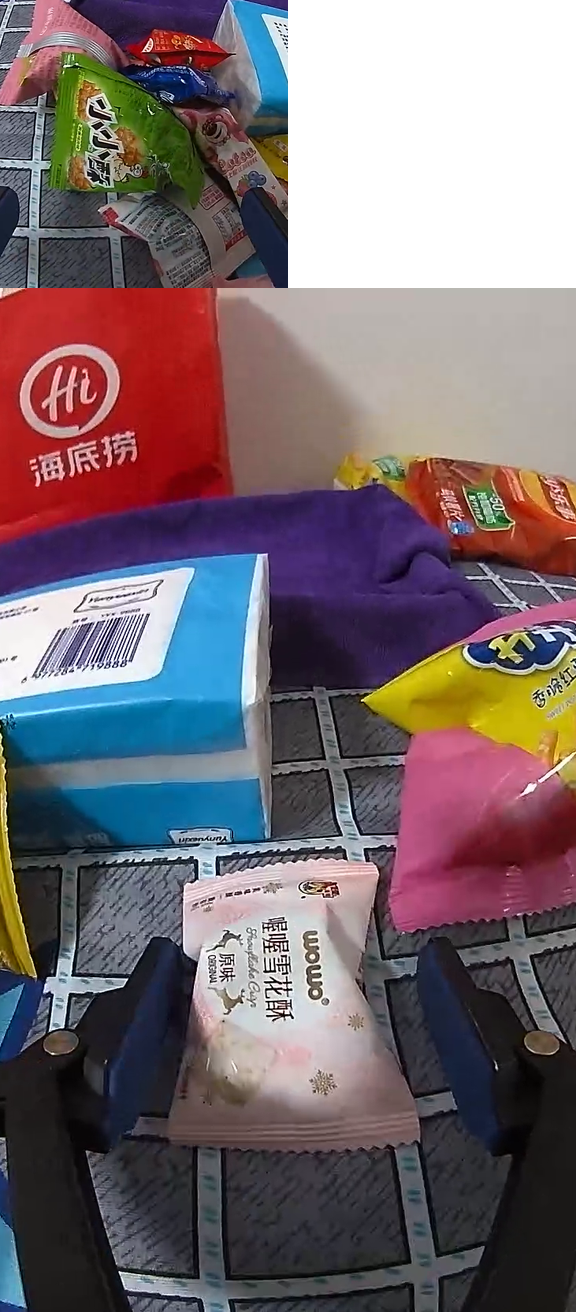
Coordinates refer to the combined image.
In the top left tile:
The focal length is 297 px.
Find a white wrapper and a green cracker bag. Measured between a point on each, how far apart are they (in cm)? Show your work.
White wrapper: pixel (175, 241), depth ≈ 12.4 cm
Green cracker bag: pixel (121, 129), depth ≈ 13.3 cm
Difference in the image plane ≈ 5.6 cm
Depth difference = 13.3 - 12.4 = 0.9 cm
Total distance = √(difference in the image plane² + depth difference²) = √(5.6² + 0.9²) = 5.7 cm
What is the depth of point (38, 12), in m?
0.17
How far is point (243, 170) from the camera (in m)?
0.15
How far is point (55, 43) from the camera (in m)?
0.15
